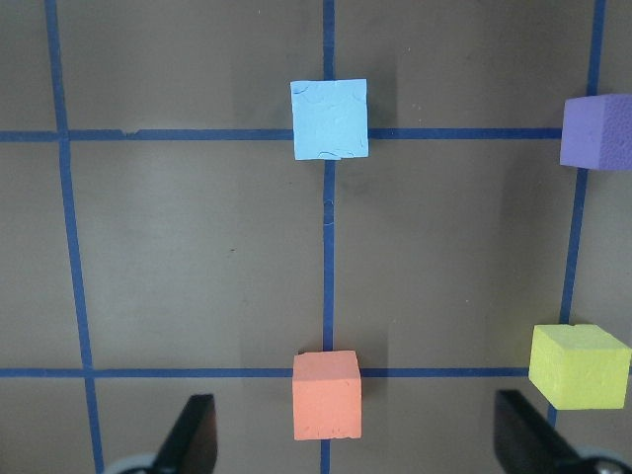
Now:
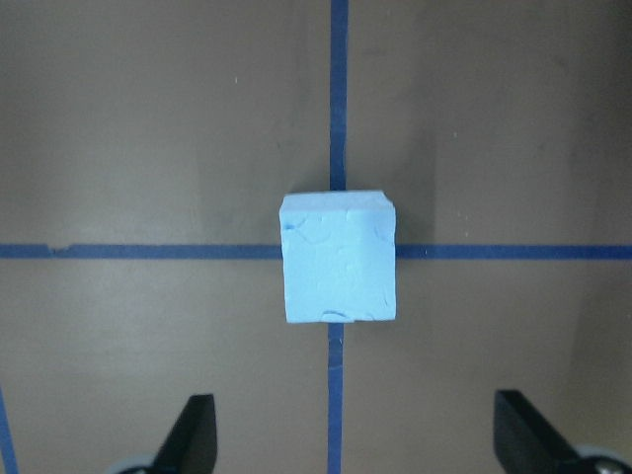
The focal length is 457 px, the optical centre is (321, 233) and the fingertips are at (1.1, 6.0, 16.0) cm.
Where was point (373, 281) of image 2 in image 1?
[353, 130]
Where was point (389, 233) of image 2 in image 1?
[362, 95]
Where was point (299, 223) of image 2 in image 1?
[303, 89]
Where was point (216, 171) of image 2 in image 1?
[244, 75]
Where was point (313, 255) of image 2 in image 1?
[313, 111]
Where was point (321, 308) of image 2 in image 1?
[318, 149]
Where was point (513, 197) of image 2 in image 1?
[451, 93]
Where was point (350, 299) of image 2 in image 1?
[337, 143]
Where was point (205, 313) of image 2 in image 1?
[234, 181]
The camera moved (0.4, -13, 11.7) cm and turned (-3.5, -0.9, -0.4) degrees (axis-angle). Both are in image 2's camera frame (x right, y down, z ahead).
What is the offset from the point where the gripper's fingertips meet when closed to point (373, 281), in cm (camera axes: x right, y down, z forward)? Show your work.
In image 1: (353, 130)
Lens distortion: small
Without the rotation = (353, 130) rotated by (3.5, 0.9, 0.4) degrees = (362, 100)
Shift in y = 100 - 281 = -181 px
Pixels from centre = 100 - 233 = -133 px
Depth = (focal length × move down - pixels from centre × move ahead) / shift = (457 × (-13) - (-133) × 11.7) / (-181) = (-5941 - (-1556.1)) / (-181) = -4384.9 / (-181) = 24.2 cm
Right of the camera = (x - centre x) × depth / focal length = (373 - 321) × 24.2 / 457 = 2.8 cm
Down from the camera = (y - centre y) × depth / focal length = (281 - 233) × 24.2 / 457 = 2.5 cm
Offset = (right, down, depth) - fingertips = (2.8, 2.5, 24.2) - (1.1, 6.0, 16.0) = (1.7, -3.5, 8.2) cm
Between the fingers? no
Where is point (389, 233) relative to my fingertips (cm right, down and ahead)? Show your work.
In image 1: (362, 95)
Lens distortion: small
Without the rotation = (362, 95) rotated by (3.5, 0.9, 0.4) degrees = (371, 64)
Shift in y = 64 - 233 = -169 px
Pixels from centre = 64 - 233 = -169 px
Depth = (focal length × move down - pixels from centre × move ahead) / shift = (457 × (-13) - (-169) × 11.7) / (-169) = (-5941 - (-1977.3)) / (-169) = -3963.7 / (-169) = 23.5 cm
Right of the camera = (x - centre x) × depth / focal length = (389 - 321) × 23.5 / 457 = 3.5 cm
Down from the camera = (y - centre y) × depth / focal length = (233 - 233) × 23.5 / 457 = 0.0 cm
Offset = (right, down, depth) - fingertips = (3.5, 0.0, 23.5) - (1.1, 6.0, 16.0) = (2.4, -6.0, 7.5) cm
Between the fingers? no
